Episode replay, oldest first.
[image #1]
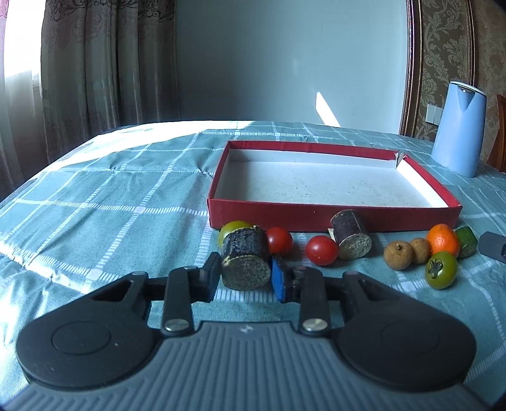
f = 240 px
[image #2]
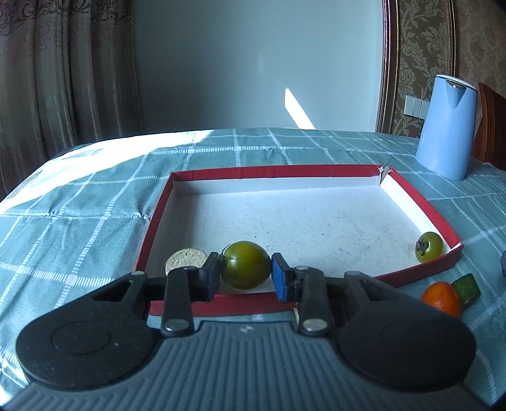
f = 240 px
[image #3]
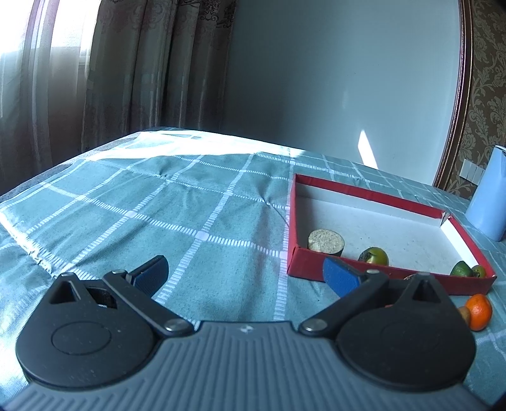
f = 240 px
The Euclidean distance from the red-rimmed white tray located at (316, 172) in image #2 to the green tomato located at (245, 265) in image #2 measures 211 mm.
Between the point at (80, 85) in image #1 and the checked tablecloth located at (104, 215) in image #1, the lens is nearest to the checked tablecloth located at (104, 215) in image #1.
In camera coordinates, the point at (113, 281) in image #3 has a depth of 82 mm.
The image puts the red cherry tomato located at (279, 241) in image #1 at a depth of 186 mm.
